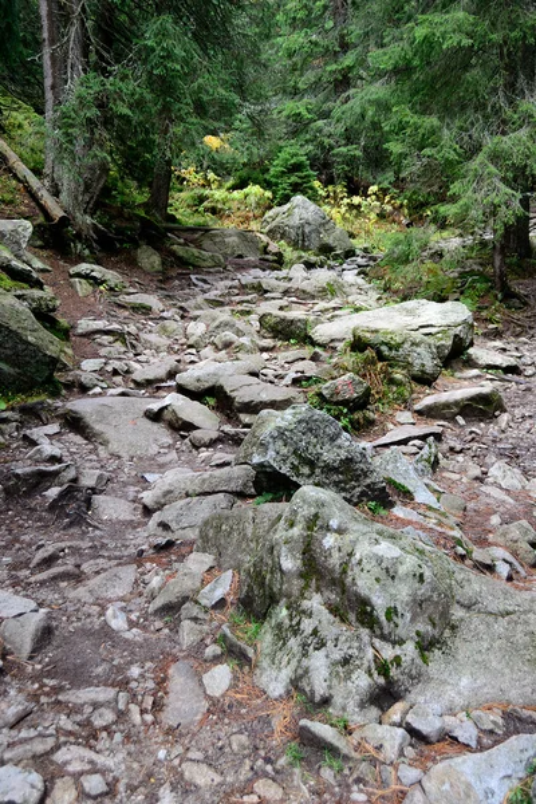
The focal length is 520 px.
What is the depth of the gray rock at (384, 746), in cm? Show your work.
Edge pixels: (360, 727), (401, 756)
Actual span ≈ 19.6 cm
Span in pixels = sqrt((401 - 360)^2 + (756 - 727)^2) = 50 px
Distance from the camera = focal length * actual span / span in pixels = 520 * 19.6 / 50 = 203.8 cm
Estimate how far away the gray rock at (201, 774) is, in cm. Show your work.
Edge pixels: (183, 762), (216, 785)
Actual span ≈ 15.3 cm
Span in pixels = sqrt((216 - 183)^2 + (785 - 762)^2) = 40 px
Distance from the camera = focal length * actual span / span in pixels = 520 * 15.3 / 40 = 198.9 cm
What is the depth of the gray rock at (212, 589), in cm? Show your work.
Edge pixels: (197, 602), (233, 573)
Actual span ≈ 25.9 cm
Span in pixels = sqrt((233 - 197)^2 + (602 - 573)^2) = 46 px
Distance from the camera = focal length * actual span / span in pixels = 520 * 25.9 / 46 = 292.8 cm
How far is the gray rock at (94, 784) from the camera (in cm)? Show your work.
Edge pixels: (81, 786), (107, 786)
Actual span ≈ 9.5 cm
Span in pixels = 107 - 81 = 26 px
Distance from the camera = focal length * actual span / span in pixels = 520 * 9.5 / 26 = 190.0 cm
